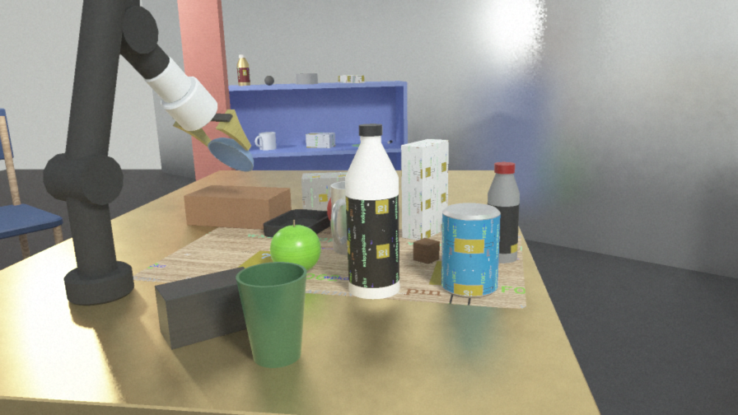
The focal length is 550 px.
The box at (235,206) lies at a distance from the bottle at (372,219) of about 17.2 in.
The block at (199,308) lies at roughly 23.9 in from the camera.
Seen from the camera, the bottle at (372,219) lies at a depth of 27.2 in.
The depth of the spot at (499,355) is 22.5 in.
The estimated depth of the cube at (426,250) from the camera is 32.9 in.
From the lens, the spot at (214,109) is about 35.1 in away.
